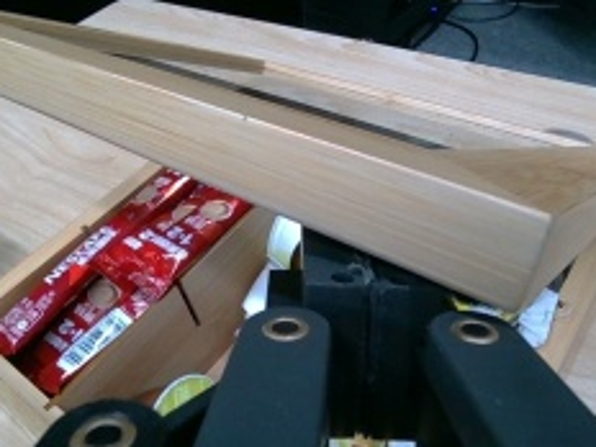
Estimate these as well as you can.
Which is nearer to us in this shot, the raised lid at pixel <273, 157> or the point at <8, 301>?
The raised lid at pixel <273, 157>.
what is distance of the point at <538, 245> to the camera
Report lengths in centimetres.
Around 7.1 centimetres.
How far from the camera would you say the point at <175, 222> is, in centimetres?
Around 26.8 centimetres.
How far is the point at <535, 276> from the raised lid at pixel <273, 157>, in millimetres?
Around 44 millimetres.
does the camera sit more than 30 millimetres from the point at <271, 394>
Yes.
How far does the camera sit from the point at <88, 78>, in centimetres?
Around 12.6 centimetres.
